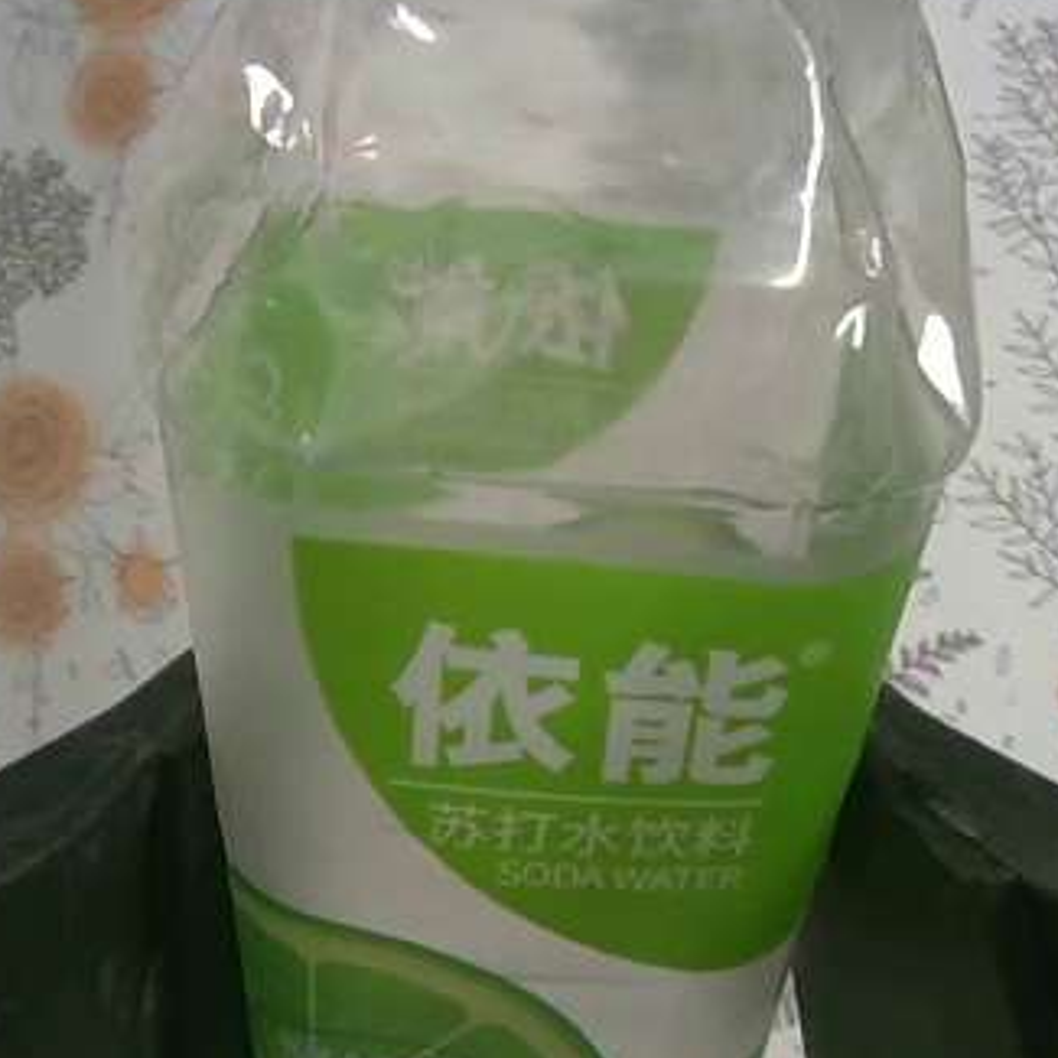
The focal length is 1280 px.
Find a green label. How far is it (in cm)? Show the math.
Pixel: (626, 747)
Endpoints: (351, 749), (852, 768)
Size in the image = sqrt((852 - 351)^2 + (768 - 749)^2) = 501 px
Physical size ≈ 3.8 cm
Depth = focal length * physical size / size in the image = 1280 * 3.8 / 501 = 9.7 cm
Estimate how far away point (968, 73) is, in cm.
32.8
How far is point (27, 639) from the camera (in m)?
0.362
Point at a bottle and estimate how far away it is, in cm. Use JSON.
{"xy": [502, 724], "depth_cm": 9.1}
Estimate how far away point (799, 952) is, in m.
0.118
